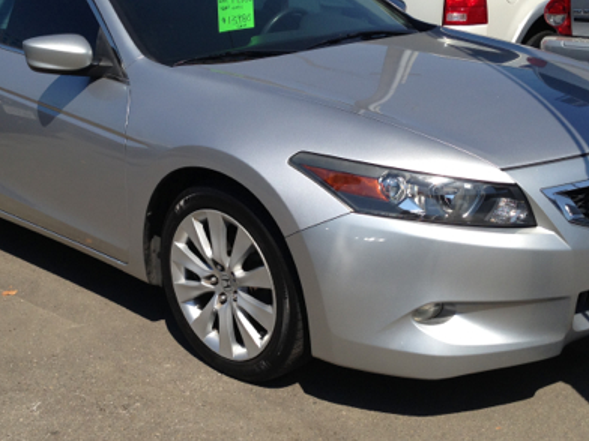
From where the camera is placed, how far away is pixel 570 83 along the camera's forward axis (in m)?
3.80

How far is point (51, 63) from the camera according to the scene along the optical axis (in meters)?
3.76

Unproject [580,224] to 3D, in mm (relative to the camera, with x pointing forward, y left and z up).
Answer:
(3021, -903, -11)

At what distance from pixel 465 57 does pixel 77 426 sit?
218 centimetres

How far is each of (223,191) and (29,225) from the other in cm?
146

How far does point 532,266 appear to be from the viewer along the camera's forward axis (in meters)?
2.95

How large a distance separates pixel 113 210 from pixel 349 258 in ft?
4.10

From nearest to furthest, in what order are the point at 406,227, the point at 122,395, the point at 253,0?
the point at 406,227 → the point at 122,395 → the point at 253,0

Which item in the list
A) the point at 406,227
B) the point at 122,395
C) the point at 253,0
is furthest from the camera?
the point at 253,0

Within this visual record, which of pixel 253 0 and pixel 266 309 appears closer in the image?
pixel 266 309

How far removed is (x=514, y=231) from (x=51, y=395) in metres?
1.79

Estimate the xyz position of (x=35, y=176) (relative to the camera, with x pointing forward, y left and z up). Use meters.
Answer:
(4.19, 1.16, 0.20)

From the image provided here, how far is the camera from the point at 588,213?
3060 millimetres

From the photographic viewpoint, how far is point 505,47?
14.5ft

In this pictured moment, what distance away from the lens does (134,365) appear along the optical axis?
3.74 metres

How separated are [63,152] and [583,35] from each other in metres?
3.39

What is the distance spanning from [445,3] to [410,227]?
4.10 metres

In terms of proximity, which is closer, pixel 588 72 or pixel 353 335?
pixel 353 335

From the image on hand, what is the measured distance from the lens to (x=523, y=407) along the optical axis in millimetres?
3346

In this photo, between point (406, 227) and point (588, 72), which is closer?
point (406, 227)

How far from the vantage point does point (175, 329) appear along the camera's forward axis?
4.06 metres

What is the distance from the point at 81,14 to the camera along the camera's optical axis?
406cm

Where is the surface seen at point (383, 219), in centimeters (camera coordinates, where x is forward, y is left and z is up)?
(295, -28, 0)
